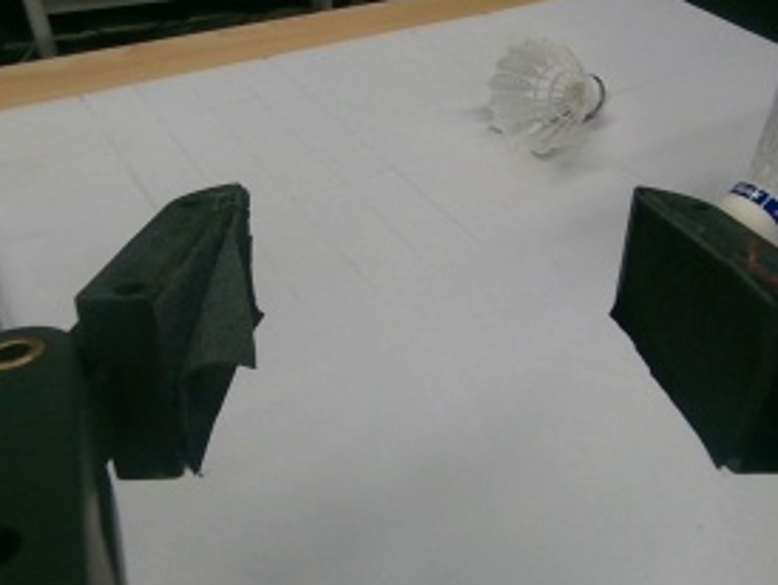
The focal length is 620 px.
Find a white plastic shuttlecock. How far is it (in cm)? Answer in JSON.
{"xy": [546, 95], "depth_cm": 36.8}
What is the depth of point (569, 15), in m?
0.530
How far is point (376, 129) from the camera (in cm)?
36.4
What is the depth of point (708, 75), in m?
0.467
